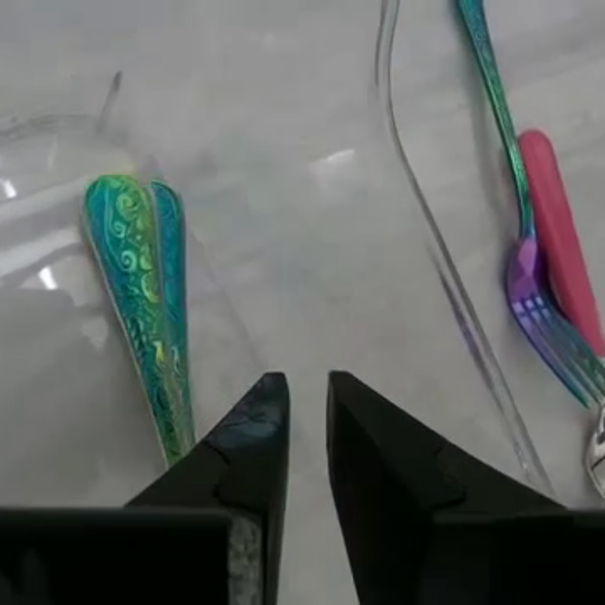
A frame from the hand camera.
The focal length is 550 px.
Quick one: gripper-relative move to the pink handle located at <557, 234>, all three components?
Answer:
11.4 centimeters to the right; 0.8 centimeters up; 12.1 centimeters forward.
Along the approach direction, how far must the gripper still advance to reach the teal-handled fork located at <557, 341>?
Answer:
10.5 centimeters.
Is the teal-handled fork located at <557, 341> rightward of where the gripper currently is? (Y/N)
Answer:
Y.
